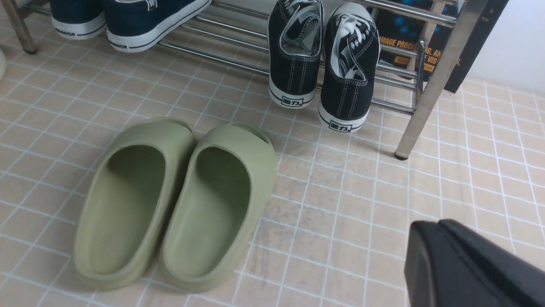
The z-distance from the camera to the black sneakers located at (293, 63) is 49.4 centimetres.
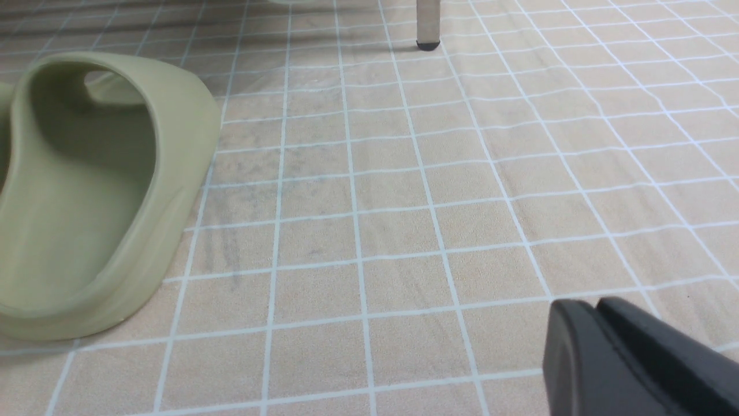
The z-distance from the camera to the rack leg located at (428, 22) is 46.6 centimetres.
